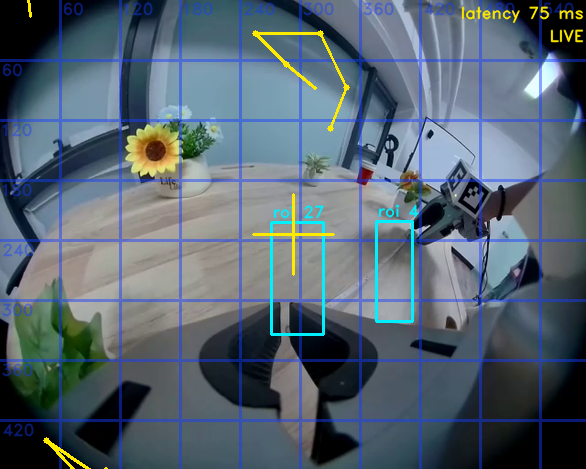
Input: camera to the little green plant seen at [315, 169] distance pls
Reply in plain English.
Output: 13.9 in.
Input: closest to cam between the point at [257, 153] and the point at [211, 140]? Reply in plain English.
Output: the point at [211, 140]
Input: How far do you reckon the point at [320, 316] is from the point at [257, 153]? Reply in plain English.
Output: Looks like 37.6 in.
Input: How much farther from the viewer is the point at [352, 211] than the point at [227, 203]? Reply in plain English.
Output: by 2.8 in
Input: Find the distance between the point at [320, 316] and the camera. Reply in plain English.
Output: Looks like 3.0 in.
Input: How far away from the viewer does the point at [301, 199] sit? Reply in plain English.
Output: Looks like 12.3 in.
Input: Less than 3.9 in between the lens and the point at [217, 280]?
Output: nope
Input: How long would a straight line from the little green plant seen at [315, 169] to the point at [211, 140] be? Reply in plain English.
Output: About 10.3 in, straight-line.
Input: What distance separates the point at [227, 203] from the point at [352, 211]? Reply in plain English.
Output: About 11.0 in.
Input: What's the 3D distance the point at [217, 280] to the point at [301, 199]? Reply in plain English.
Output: Around 9.7 in, point to point.
